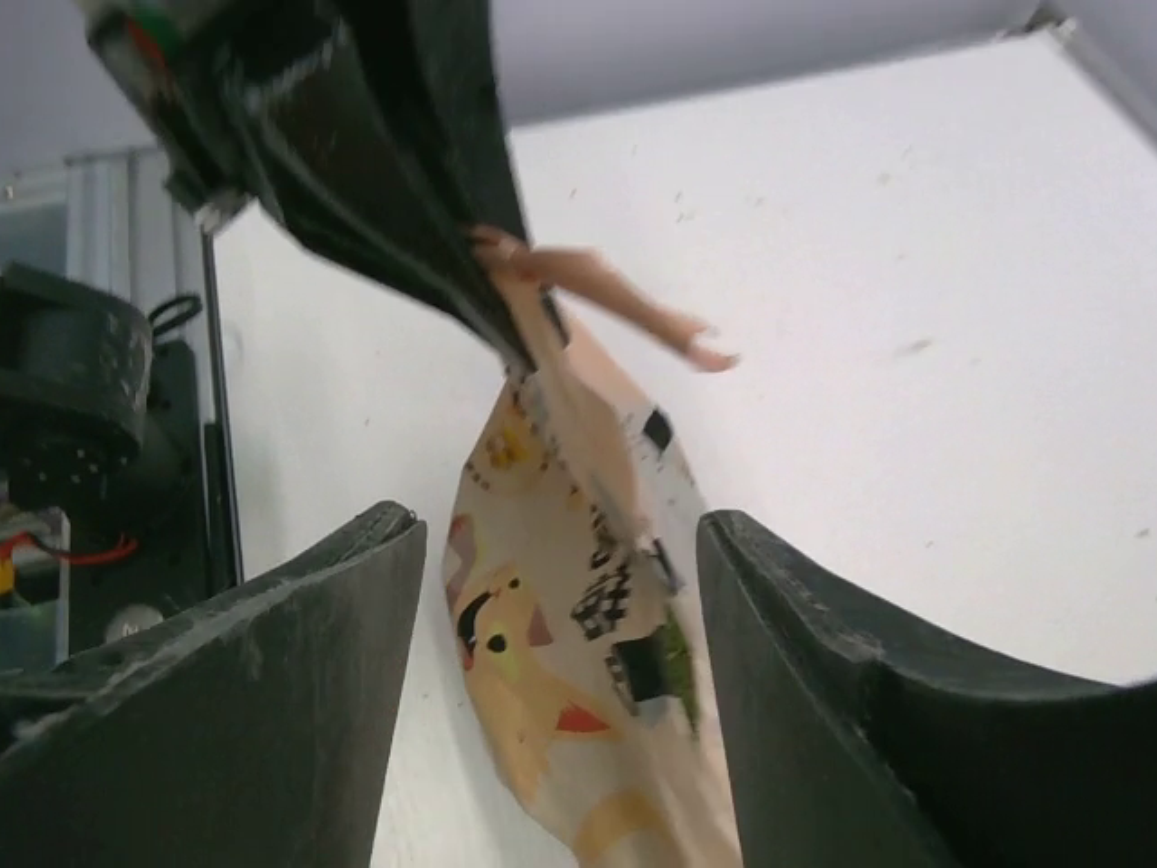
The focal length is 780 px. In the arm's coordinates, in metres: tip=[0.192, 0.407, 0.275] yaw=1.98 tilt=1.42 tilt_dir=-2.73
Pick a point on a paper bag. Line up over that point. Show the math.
Paper bag: at (579, 758)
Where the gripper would land: (563, 698)
Offset right in the picture ≈ 0.006 m
Offset up in the picture ≈ -0.019 m
Picture right, in the arm's axes = (cos(yaw), sin(yaw)) = (cos(1.98), sin(1.98)) = (-0.398, 0.917)
Picture up, in the arm's axes = (-sin(yaw), cos(yaw)) = (-0.917, -0.398)
Move = offset right * picture right + offset up * picture up = 0.006 * (-0.398, 0.917) + (-0.019) * (-0.917, -0.398) = (0.015, 0.013) m
Target = tip + move = (0.192, 0.407) + (0.015, 0.013) = (0.207, 0.420) m
Distance to move = sqrt(0.015^2 + 0.013^2) = 0.01985 m
Lined up before moving (within 0.02 m)? 0.01985 < 0.02, so yes
